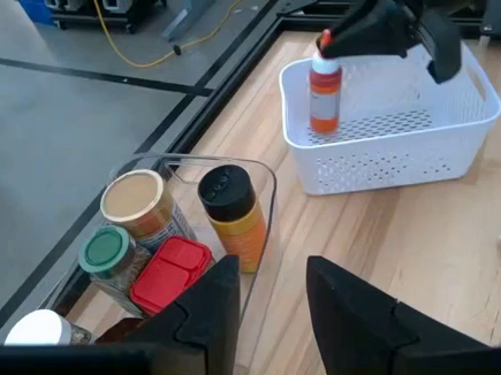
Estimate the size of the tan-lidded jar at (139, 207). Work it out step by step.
Physical size: about 7.1 cm
Endpoints: (121, 176), (160, 244)
Size in pixels = sqrt((160 - 121)^2 + (244 - 176)^2) = 78 px
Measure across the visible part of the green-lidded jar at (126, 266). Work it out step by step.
Physical size: about 4.5 cm
Endpoints: (104, 290), (143, 248)
Size in pixels = sqrt((143 - 104)^2 + (290 - 248)^2) = 57 px
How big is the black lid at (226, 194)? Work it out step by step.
Physical size: about 4.7 cm
Endpoints: (217, 167), (235, 219)
Size in pixels = sqrt((235 - 217)^2 + (219 - 167)^2) = 55 px
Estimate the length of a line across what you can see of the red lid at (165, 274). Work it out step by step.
Physical size: about 6.8 cm
Endpoints: (137, 303), (198, 242)
Size in pixels = sqrt((198 - 137)^2 + (303 - 242)^2) = 86 px
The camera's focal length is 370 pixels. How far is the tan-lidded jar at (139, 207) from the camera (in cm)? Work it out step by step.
Distance from the camera = focal length * physical size / size in pixels = 370 * 7.1 / 78 = 33.7 cm
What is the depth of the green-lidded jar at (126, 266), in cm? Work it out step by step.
Distance from the camera = focal length * physical size / size in pixels = 370 * 4.5 / 57 = 29.2 cm
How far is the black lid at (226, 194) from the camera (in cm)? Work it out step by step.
Distance from the camera = focal length * physical size / size in pixels = 370 * 4.7 / 55 = 31.6 cm
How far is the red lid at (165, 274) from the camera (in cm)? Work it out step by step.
Distance from the camera = focal length * physical size / size in pixels = 370 * 6.8 / 86 = 29.3 cm
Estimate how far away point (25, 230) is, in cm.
173.1
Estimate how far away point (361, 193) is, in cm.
40.6
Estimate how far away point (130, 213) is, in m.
0.308
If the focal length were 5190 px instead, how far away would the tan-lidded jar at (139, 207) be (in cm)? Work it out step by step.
Distance from the camera = focal length * physical size / size in pixels = 5190 * 7.1 / 78 = 472.4 cm
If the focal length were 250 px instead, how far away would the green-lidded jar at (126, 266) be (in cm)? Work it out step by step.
Distance from the camera = focal length * physical size / size in pixels = 250 * 4.5 / 57 = 19.7 cm
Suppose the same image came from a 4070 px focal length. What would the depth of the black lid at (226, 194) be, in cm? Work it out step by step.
Distance from the camera = focal length * physical size / size in pixels = 4070 * 4.7 / 55 = 347.8 cm
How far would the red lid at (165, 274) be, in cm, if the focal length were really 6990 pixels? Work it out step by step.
Distance from the camera = focal length * physical size / size in pixels = 6990 * 6.8 / 86 = 552.7 cm
